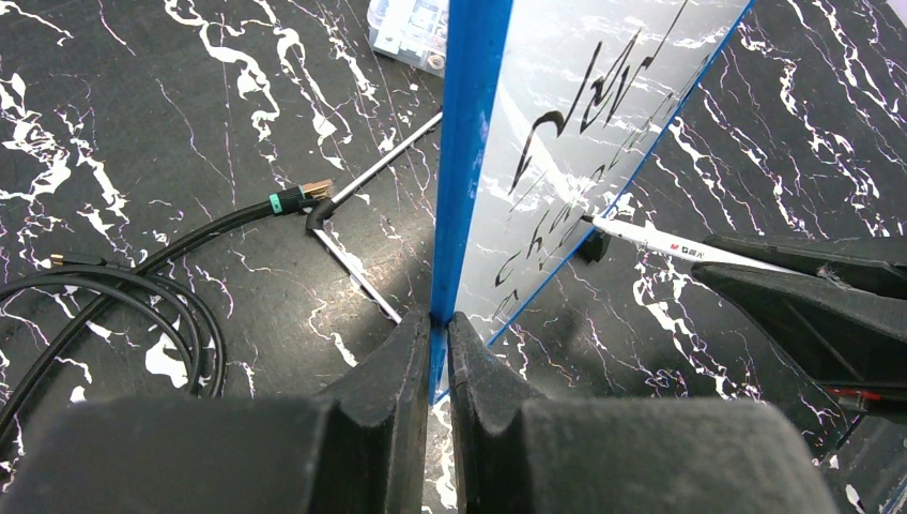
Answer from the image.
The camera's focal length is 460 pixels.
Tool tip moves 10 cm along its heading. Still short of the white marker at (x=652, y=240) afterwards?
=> No
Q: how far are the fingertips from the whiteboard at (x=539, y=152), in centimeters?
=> Roughly 7 cm
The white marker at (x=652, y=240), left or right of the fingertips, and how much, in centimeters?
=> 10 cm right
